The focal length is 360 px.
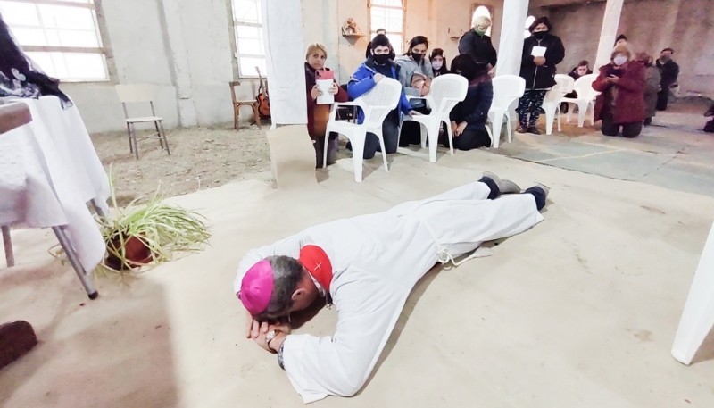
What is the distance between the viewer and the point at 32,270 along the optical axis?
165cm

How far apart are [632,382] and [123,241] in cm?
201

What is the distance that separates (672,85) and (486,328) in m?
9.33

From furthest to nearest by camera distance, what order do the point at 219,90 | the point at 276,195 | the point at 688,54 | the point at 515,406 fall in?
the point at 688,54
the point at 219,90
the point at 276,195
the point at 515,406

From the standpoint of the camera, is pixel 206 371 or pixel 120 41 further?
pixel 120 41

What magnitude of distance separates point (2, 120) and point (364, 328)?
37.3 inches

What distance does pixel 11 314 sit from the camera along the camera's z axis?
53.8 inches

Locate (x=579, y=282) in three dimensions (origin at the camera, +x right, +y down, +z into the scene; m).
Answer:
(0.94, 0.33, 1.50)

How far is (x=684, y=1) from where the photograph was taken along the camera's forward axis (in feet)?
27.7

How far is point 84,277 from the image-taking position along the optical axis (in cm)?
143

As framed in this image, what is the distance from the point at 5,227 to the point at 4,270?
15.2 inches

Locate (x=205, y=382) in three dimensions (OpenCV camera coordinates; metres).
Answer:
(-0.45, 0.54, 1.07)

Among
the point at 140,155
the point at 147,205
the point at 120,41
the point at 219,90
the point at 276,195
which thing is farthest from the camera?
the point at 219,90

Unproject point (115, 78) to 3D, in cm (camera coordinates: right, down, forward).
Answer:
(-341, -178, 503)

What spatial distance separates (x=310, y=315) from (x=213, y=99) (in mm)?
5578

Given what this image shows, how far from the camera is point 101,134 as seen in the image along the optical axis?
196 inches

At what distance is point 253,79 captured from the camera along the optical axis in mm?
6297

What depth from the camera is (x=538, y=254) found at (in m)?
1.71

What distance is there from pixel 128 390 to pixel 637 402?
1438mm

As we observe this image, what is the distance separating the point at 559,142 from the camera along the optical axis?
420 centimetres

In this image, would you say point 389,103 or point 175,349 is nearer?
point 175,349

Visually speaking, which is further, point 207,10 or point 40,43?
point 207,10

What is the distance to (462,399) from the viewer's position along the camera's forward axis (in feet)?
3.26
